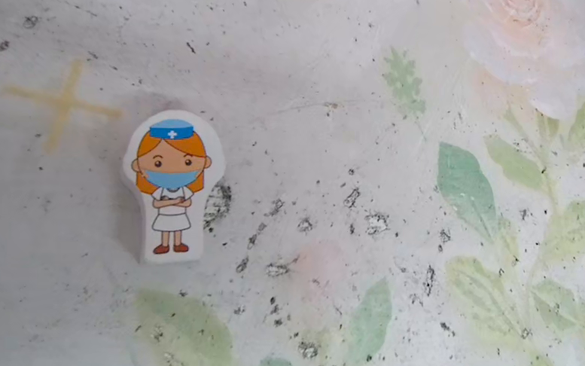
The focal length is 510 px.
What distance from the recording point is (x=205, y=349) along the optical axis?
209 mm

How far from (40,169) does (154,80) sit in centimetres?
4.6

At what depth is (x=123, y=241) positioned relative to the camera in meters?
0.207

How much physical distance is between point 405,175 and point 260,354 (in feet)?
0.310

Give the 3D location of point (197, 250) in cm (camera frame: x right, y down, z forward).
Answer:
(-2.9, 2.1, 19.7)

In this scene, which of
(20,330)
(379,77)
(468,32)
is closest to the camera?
(20,330)

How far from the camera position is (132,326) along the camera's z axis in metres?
0.203

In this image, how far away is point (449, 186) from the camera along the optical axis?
0.250 metres

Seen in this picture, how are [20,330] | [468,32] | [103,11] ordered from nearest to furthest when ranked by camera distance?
[20,330], [103,11], [468,32]

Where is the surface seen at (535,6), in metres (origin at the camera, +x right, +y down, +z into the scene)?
(0.154, -0.107, 0.292)

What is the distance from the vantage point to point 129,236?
0.208 metres

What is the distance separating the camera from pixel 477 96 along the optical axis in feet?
0.871

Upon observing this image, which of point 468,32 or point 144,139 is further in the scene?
point 468,32

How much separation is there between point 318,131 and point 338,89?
2.2 cm

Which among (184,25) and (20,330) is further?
(184,25)

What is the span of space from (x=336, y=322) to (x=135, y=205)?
8.7 centimetres

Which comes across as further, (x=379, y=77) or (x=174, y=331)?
(x=379, y=77)

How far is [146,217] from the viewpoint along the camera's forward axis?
0.195 metres

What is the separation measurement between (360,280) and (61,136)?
122 mm

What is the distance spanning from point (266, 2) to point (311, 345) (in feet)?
0.456

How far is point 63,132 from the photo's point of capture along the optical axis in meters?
0.206

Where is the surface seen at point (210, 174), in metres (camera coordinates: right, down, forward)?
(-0.027, -0.004, 0.203)

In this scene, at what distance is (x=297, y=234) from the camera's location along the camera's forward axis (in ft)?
0.736
